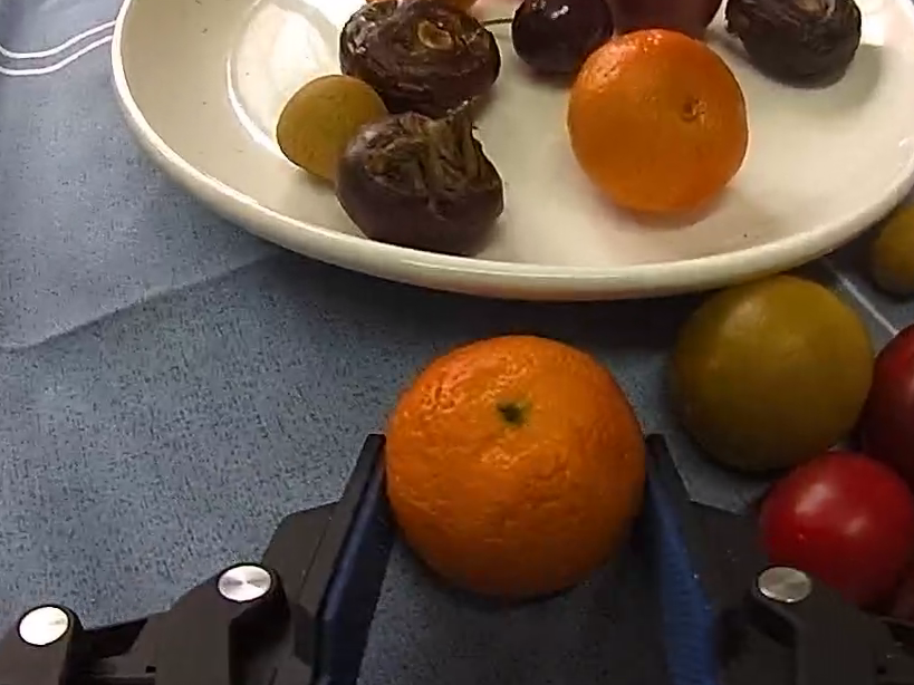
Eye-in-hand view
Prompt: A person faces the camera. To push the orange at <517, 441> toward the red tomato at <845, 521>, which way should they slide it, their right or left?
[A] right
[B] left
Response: [B] left

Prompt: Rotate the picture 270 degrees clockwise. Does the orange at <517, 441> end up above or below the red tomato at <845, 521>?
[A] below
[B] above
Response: [A] below

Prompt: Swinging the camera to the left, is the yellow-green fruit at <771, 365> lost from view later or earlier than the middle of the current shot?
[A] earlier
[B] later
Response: [A] earlier

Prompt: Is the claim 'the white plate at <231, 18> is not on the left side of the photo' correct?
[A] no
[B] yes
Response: [A] no

